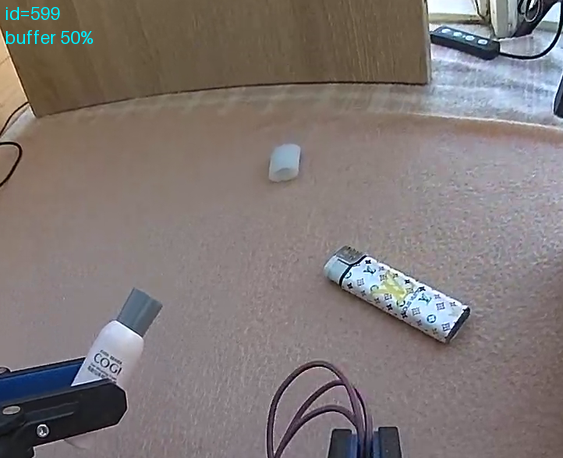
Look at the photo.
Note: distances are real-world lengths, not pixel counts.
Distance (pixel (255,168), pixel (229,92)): 14.1 cm
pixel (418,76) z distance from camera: 38.2 cm
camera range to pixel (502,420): 19.0 cm
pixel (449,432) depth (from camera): 19.5 cm
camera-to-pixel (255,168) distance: 36.9 cm
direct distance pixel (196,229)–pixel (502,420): 23.7 cm
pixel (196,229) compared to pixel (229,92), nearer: Pixel (196,229)
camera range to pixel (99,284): 34.2 cm
